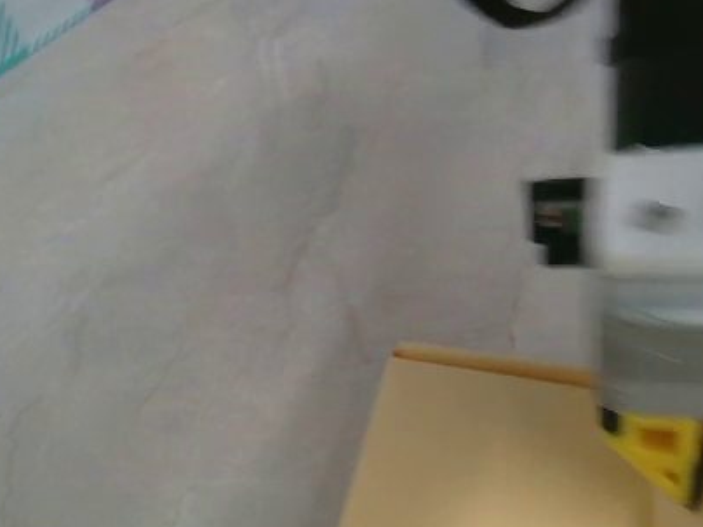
(1) quick q: point x=684, y=232 under 19cm from the cam?
[a] Yes
[b] No
Solution: [a] Yes
(2) Ranking point x=439, y=324 and point x=136, y=51 by distance from the camera, which comes out farther?
[a] point x=136, y=51
[b] point x=439, y=324
Solution: [a] point x=136, y=51
(3) Okay, point x=234, y=138 versus point x=315, y=472: which one's closer to the camera?
[a] point x=315, y=472
[b] point x=234, y=138
Solution: [a] point x=315, y=472
(4) depth of point x=20, y=2
[a] 271.4cm
[b] 29.1cm
[c] 129.0cm
[d] 61.3cm
Solution: [d] 61.3cm
(5) Report the point-to-point distance between point x=136, y=51 and point x=696, y=273.
[a] 34.9cm
[b] 55.5cm
Solution: [b] 55.5cm
(6) distance camera point x=696, y=273
[a] 10.9cm
[b] 2.0cm
[c] 6.2cm
[d] 3.6cm
Solution: [a] 10.9cm
(7) Estimate how far point x=439, y=324 lies from point x=20, y=2 in the physical scene.
[a] 24.9cm
[b] 50.0cm
Solution: [b] 50.0cm
